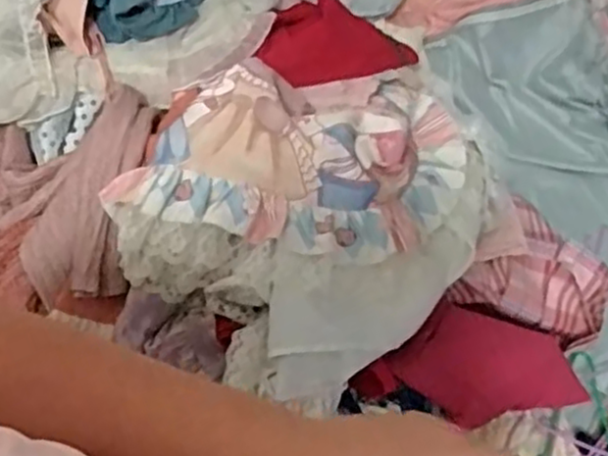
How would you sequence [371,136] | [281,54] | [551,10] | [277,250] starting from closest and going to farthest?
[277,250] → [371,136] → [281,54] → [551,10]

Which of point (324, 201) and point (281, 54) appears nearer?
point (324, 201)

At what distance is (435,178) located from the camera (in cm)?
81.5

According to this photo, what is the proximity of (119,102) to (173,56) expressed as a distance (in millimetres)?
91

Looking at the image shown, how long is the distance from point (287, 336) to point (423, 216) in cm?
21.7

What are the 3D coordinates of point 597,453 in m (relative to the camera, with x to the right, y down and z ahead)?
(0.366, 0.281, 0.888)

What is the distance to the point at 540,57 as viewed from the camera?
1.141m

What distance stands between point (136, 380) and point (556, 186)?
2.965 ft

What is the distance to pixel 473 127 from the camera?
34.95 inches

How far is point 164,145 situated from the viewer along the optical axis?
75.4cm

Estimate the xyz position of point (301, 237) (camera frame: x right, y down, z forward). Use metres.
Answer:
(-0.003, 0.010, 0.719)

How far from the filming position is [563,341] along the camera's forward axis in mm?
851

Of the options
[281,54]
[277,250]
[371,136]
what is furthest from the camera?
[281,54]

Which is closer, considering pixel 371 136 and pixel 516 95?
pixel 371 136

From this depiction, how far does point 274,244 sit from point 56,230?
23.7 centimetres

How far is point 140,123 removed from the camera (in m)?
0.784

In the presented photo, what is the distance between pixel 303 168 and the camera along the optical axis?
71.8cm

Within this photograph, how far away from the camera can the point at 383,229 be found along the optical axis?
29.32 inches

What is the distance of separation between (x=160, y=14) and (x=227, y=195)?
0.808 feet

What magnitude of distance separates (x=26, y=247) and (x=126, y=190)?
0.133 meters

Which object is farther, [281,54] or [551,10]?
[551,10]

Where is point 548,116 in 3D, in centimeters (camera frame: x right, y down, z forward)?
(38.7, -17.7, 112.8)

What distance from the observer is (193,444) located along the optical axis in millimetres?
330
